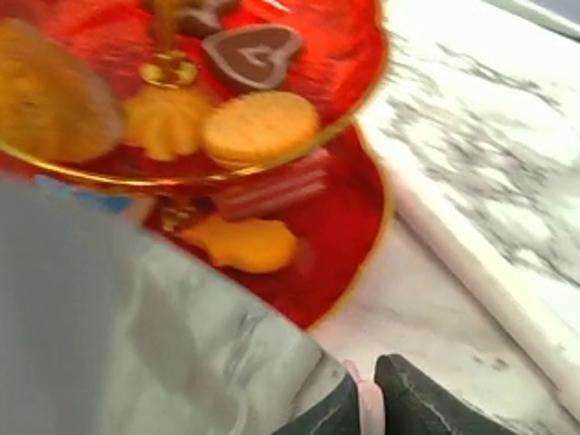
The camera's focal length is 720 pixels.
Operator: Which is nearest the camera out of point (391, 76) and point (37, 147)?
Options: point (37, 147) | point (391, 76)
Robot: point (37, 147)
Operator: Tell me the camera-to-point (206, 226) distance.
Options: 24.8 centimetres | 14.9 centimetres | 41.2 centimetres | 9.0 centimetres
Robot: 41.2 centimetres
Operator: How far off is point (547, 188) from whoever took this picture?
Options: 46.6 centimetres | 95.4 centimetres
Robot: 46.6 centimetres
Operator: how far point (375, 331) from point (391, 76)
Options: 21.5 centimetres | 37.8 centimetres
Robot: 21.5 centimetres
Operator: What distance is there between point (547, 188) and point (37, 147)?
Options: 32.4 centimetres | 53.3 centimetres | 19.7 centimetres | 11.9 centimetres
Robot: 32.4 centimetres
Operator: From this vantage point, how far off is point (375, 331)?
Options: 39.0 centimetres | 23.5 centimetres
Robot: 39.0 centimetres
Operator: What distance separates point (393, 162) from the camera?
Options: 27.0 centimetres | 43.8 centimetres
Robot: 43.8 centimetres
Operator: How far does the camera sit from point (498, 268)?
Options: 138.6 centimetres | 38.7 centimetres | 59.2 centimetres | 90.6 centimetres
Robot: 38.7 centimetres
